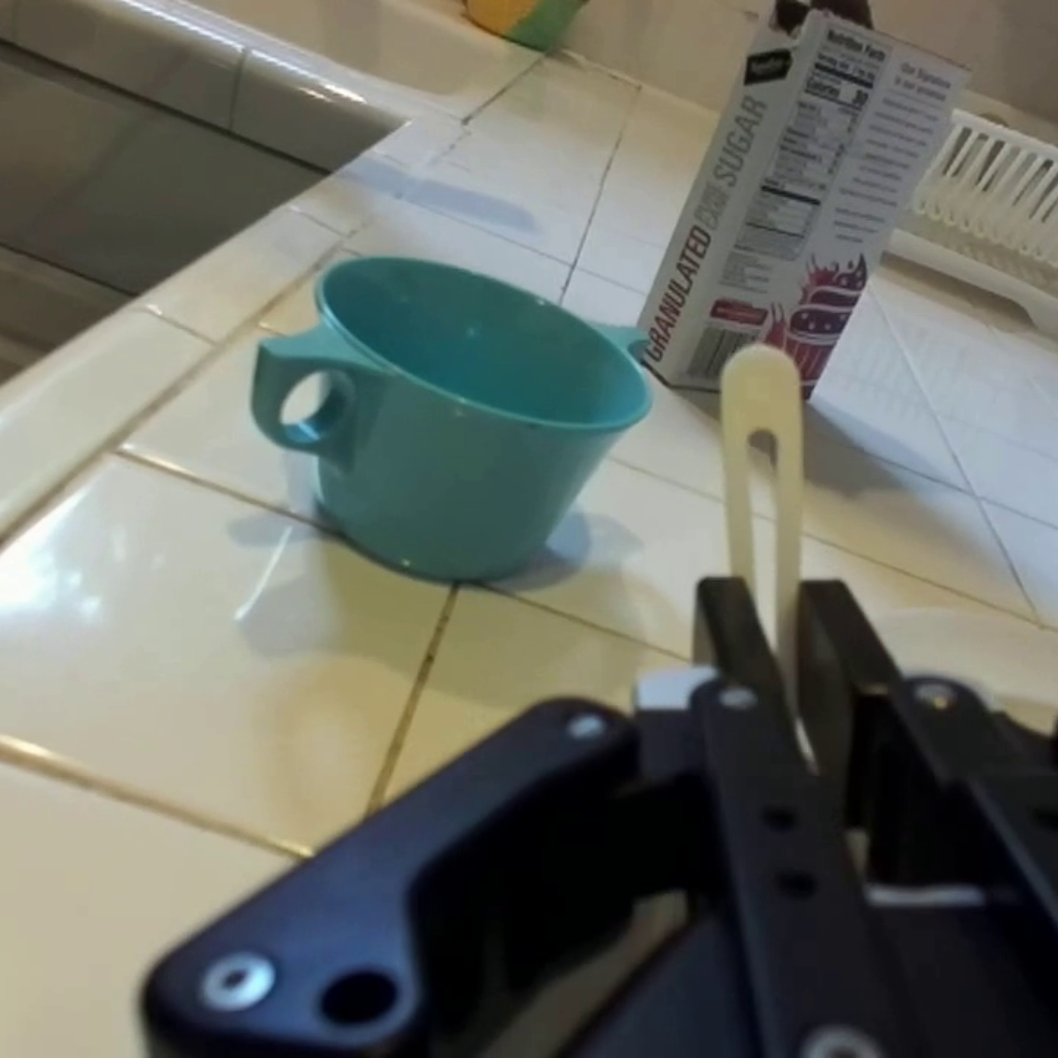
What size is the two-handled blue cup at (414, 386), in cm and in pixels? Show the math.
Physical size: about 8.2 cm
Edge pixels: (320, 313), (568, 507)
Size in the image = sqrt((568 - 320)^2 + (507 - 313)^2) = 315 px
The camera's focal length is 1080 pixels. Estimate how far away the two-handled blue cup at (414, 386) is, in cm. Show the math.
Distance = focal length * physical size / size in the image = 1080 * 8.2 / 315 = 28.1 cm
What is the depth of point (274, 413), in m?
0.253
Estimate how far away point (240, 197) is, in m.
0.781
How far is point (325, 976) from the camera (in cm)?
8.5
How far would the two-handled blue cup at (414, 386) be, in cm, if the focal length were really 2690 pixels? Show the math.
Distance = focal length * physical size / size in the image = 2690 * 8.2 / 315 = 70.0 cm
